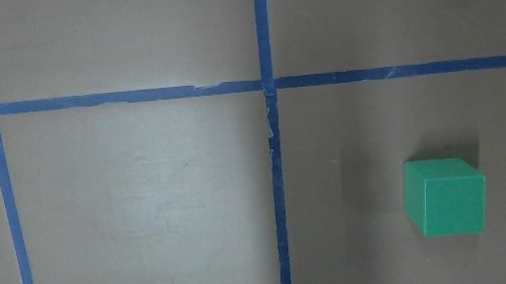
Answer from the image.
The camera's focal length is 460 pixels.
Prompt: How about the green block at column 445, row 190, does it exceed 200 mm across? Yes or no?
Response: no

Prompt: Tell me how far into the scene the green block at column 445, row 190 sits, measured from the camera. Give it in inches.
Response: about 14.3 in

